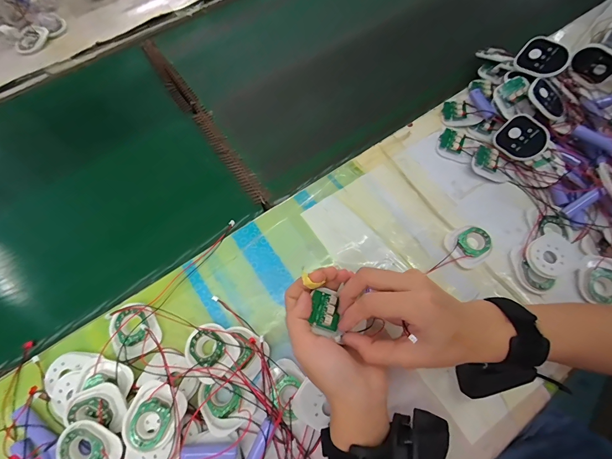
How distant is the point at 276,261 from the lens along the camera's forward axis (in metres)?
0.372

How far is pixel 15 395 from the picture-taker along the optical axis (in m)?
0.319

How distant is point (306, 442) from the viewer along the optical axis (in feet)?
1.012

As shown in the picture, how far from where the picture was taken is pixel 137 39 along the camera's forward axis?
55.7 centimetres

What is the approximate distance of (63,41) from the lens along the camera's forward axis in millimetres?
561

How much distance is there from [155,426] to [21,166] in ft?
2.799

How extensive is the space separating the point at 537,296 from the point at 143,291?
44.5 cm

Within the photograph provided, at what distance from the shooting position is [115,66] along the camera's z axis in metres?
0.656

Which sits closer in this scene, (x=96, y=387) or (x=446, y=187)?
(x=96, y=387)

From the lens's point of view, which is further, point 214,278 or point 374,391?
point 214,278

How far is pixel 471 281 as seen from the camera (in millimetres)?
362

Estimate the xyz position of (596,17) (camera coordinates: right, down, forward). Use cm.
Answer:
(43.3, -31.6, 47.2)

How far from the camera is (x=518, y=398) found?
32.9 centimetres

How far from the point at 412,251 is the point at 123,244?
2.011 ft

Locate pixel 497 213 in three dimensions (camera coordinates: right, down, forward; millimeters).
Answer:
(241, -20, 397)

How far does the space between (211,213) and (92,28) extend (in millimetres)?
407

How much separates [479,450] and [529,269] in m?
0.200

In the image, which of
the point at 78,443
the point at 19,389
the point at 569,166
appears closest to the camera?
the point at 78,443

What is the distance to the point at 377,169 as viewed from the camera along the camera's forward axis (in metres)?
0.422

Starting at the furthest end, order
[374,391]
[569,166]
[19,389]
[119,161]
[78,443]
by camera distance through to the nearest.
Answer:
[119,161] → [569,166] → [19,389] → [78,443] → [374,391]

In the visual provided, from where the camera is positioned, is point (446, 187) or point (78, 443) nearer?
point (78, 443)

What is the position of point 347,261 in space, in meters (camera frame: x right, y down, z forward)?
(0.049, 0.039, 0.377)

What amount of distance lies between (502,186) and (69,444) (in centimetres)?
54.1
